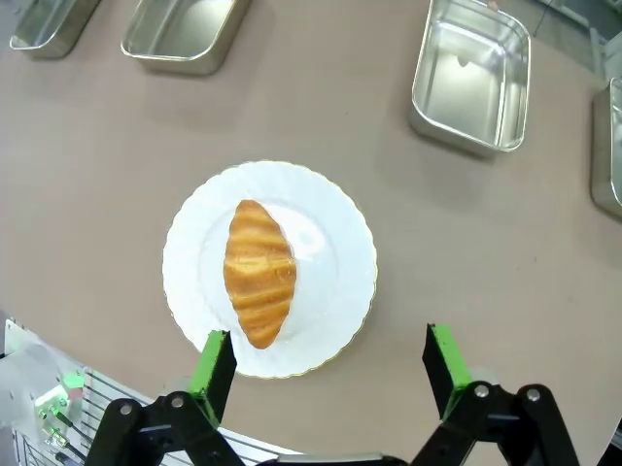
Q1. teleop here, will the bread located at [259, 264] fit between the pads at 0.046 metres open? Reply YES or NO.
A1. NO

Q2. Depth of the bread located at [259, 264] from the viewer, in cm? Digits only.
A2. 31.8

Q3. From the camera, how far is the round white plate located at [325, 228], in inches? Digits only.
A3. 13.9

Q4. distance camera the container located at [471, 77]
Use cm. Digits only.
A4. 36.0

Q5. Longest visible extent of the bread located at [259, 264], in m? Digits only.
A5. 0.143

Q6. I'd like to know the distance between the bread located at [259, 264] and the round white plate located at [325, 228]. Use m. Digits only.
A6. 0.078

